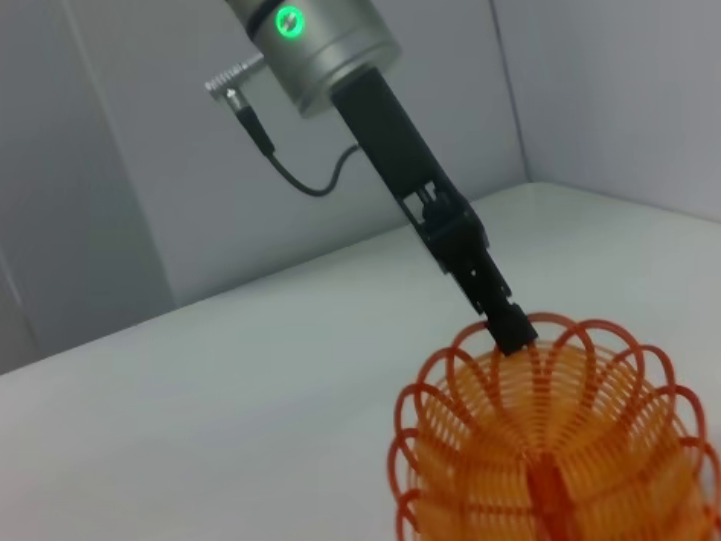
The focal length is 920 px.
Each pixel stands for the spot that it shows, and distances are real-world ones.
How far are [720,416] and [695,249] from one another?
0.787ft

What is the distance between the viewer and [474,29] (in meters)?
0.920

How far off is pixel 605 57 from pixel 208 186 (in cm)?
38.1

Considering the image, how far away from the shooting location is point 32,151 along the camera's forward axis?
1.139 meters

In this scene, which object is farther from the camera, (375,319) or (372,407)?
(375,319)

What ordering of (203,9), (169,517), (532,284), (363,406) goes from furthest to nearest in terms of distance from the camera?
(203,9)
(532,284)
(363,406)
(169,517)

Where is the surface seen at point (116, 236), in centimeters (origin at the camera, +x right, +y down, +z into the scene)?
(-31.7, -4.4, 119.4)

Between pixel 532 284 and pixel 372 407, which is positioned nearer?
pixel 372 407

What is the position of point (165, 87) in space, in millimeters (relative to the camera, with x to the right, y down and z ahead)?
(-180, -169, 847)

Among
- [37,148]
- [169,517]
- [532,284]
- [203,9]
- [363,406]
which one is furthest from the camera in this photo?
[37,148]

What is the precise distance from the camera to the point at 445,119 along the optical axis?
0.939 metres

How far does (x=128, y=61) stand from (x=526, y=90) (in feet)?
1.267

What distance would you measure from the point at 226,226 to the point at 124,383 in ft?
0.702

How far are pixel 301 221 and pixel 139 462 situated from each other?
371mm

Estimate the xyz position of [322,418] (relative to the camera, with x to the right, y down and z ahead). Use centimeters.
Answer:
(-2.5, 9.6, 59.9)

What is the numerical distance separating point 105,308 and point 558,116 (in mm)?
656

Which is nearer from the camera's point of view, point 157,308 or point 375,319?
point 375,319

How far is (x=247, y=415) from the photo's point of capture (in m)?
0.632

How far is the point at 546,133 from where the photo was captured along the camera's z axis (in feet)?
3.021

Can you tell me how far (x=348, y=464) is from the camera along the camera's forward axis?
53.6cm

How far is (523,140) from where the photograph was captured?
3.171 feet

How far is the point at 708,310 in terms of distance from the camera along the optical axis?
602 millimetres

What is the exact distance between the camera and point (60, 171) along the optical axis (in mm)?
1153
